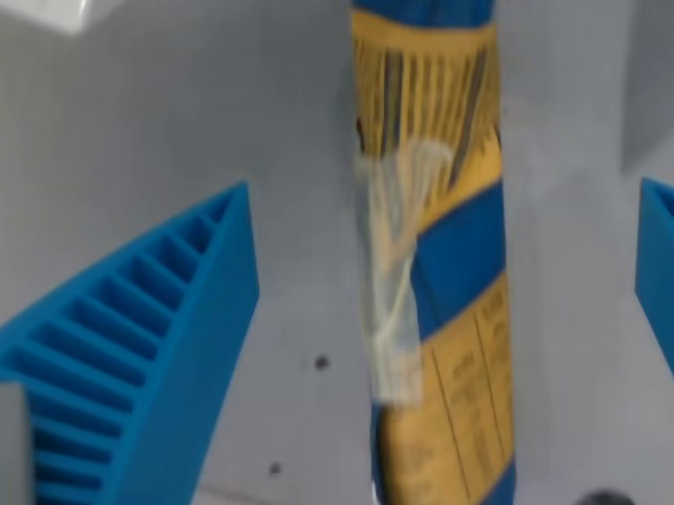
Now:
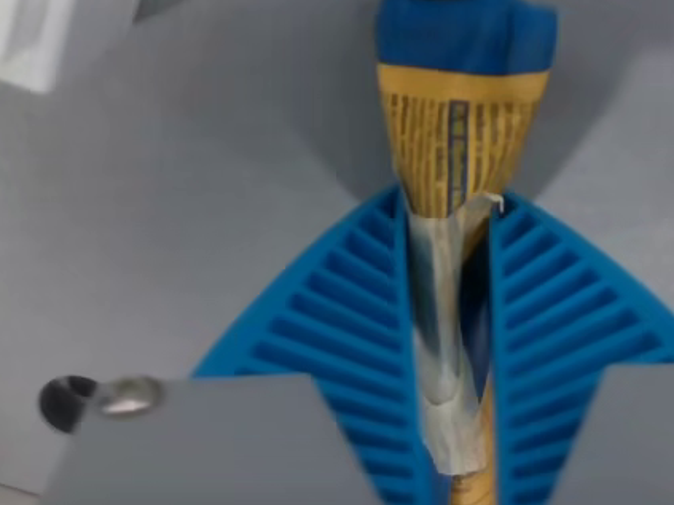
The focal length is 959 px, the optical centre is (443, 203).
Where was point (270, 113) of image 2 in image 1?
[281, 60]
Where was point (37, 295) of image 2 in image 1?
[62, 231]
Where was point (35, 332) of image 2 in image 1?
[60, 266]
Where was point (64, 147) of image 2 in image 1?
[88, 90]
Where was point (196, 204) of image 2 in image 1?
[212, 146]
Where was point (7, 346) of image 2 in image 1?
[33, 279]
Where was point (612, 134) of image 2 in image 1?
[604, 82]
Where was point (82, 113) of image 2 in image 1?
[105, 58]
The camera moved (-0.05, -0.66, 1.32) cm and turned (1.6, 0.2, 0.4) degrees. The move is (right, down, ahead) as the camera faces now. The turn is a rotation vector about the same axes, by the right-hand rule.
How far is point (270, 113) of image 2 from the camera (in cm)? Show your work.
Match in image 1: (281, 60)
Lens distortion: small
Without the rotation = (281, 60) rotated by (-1.6, -0.2, -0.4) degrees = (277, 88)
Disparity in y = 88 - 113 = -25 px
Pixels from centre = 88 - 203 = -115 px
Depth = (focal length * move down - pixels from centre * move ahead) / disparity = (959 * (-0.66) - (-115) * 1.32) / (-25) = (-632.94 - (-151.8)) / (-25) = -481.14 / (-25) = 19.2 cm
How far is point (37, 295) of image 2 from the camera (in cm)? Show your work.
Match in image 1: (62, 231)
Lens distortion: small
Without the rotation = (62, 231) rotated by (-1.6, -0.2, -0.4) degrees = (58, 261)
Disparity in y = 261 - 295 = -34 px
Pixels from centre = 261 - 203 = 58 px
Depth = (focal length * move down - pixels from centre * move ahead) / disparity = (959 * (-0.66) - 58 * 1.32) / (-34) = (-632.94 - 76.56) / (-34) = -709.5 / (-34) = 20.9 cm
